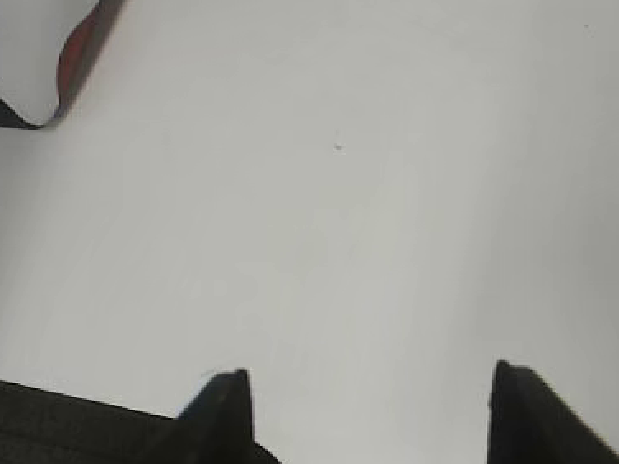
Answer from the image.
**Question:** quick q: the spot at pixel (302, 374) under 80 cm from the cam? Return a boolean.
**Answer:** true

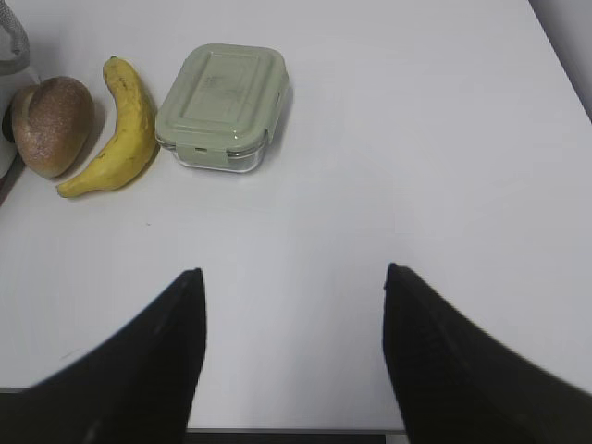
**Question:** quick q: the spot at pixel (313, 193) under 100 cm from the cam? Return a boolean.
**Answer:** true

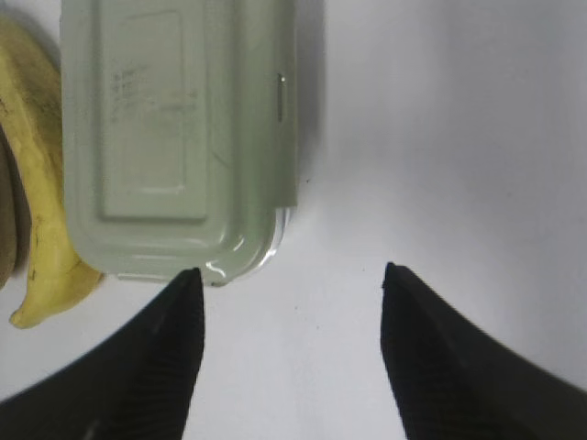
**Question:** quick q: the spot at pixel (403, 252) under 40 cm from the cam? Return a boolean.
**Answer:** true

